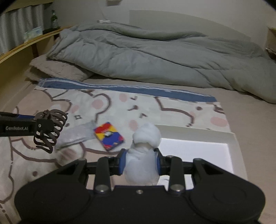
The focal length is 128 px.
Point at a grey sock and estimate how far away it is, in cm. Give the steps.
Position in the image: (141, 165)
Edge pixels: (126, 152), (156, 154)
Size in the image = sqrt((156 - 126)^2 + (154 - 152)^2) = 30 px
True size: about 2.9 cm
Depth = focal length * true size / size in the image = 128 * 2.9 / 30 = 12.4 cm
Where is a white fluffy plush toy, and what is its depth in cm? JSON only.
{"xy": [144, 150], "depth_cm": 12.3}
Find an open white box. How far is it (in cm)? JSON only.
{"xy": [234, 143], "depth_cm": 30.2}
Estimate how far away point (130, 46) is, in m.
0.679
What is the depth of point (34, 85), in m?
0.624
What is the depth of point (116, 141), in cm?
35.1
